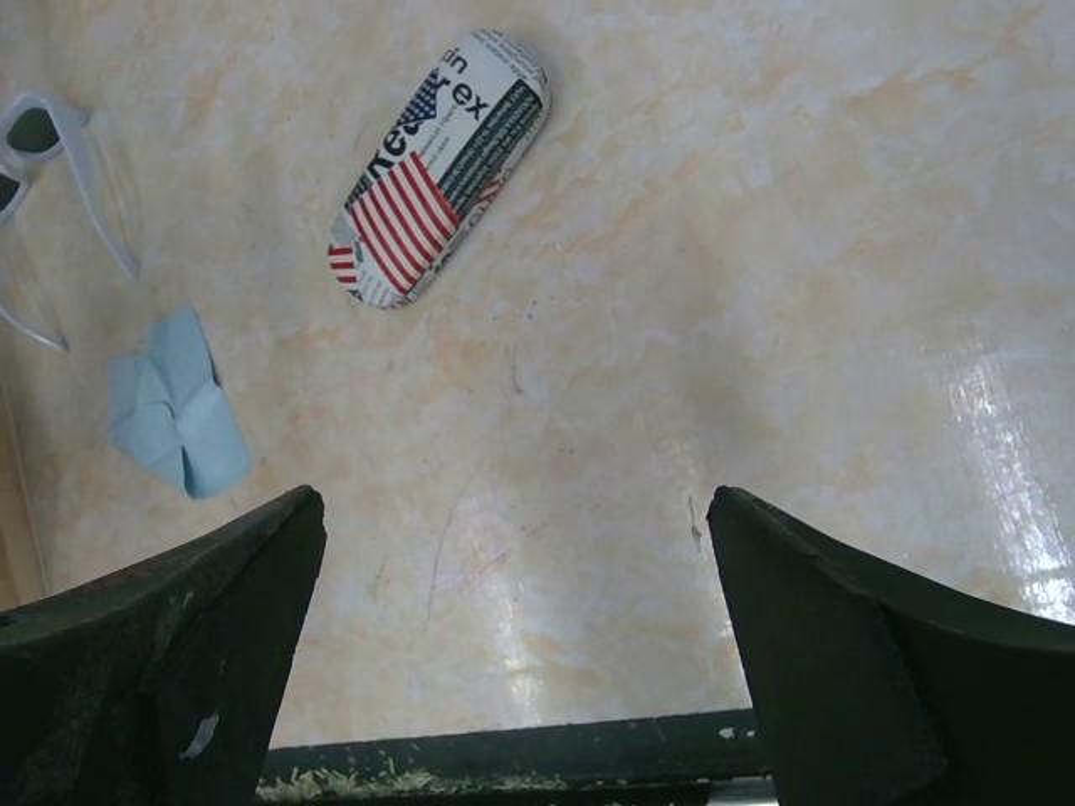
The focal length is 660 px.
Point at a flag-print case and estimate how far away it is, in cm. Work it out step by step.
Position in the image: (442, 163)
Edge pixels: (351, 291), (523, 49)
Span in pixels = √((523 − 351)² + (291 − 49)²) = 297 px
True span ≈ 15.6 cm
Depth = focal length × true span / span in pixels = 660 × 15.6 / 297 = 34.7 cm
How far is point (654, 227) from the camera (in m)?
0.327
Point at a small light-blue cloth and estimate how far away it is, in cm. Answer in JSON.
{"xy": [173, 423], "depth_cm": 47.0}
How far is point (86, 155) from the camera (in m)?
0.518
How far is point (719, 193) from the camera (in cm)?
31.4
